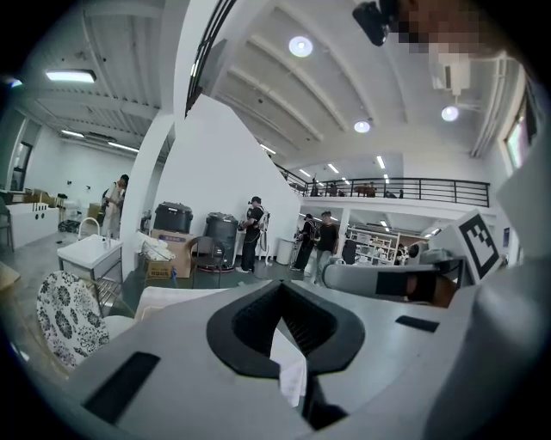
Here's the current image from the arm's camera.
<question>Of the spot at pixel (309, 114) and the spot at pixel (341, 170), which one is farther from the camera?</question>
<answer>the spot at pixel (341, 170)</answer>
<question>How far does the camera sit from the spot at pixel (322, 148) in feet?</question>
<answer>about 20.0 ft</answer>
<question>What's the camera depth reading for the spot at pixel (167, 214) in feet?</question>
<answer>about 5.0 ft</answer>
